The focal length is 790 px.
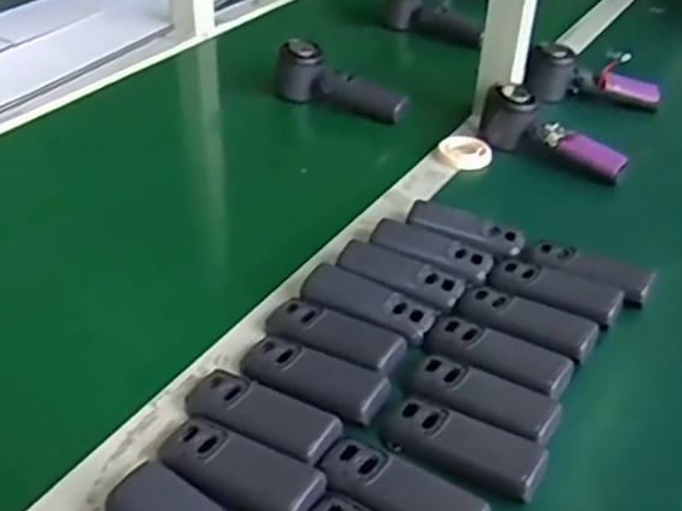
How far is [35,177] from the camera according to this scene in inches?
47.20

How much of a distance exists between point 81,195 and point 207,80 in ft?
0.918

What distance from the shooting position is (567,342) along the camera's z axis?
0.577 metres

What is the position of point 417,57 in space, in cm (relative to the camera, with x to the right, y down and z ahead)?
(10.6, -27.3, 110.4)

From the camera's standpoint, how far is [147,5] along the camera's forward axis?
1.110 m

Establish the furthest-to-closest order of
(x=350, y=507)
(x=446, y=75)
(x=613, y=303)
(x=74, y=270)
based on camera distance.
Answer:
1. (x=74, y=270)
2. (x=446, y=75)
3. (x=613, y=303)
4. (x=350, y=507)

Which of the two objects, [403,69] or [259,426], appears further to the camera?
[403,69]

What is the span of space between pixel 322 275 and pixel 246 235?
0.667 m

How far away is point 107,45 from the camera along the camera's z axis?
1.048 metres

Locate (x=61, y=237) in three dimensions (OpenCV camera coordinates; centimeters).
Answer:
(-43.8, -2.7, 124.3)

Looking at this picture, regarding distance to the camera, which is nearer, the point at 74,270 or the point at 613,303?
the point at 613,303

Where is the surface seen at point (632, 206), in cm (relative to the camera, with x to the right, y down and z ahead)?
(29.1, -4.8, 78.6)

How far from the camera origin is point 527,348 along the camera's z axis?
1.868ft

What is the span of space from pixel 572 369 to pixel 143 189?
33.31 inches

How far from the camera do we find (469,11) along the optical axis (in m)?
1.275

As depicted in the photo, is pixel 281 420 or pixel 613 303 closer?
pixel 281 420

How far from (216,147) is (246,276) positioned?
0.769ft

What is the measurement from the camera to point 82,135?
118.5cm

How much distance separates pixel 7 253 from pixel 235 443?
2.882 feet

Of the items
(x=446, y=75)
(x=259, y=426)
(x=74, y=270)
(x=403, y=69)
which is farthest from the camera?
(x=74, y=270)

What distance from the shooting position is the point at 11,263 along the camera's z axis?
4.051 feet

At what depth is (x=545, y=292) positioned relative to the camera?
632 millimetres

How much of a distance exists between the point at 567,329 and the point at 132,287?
0.879 meters
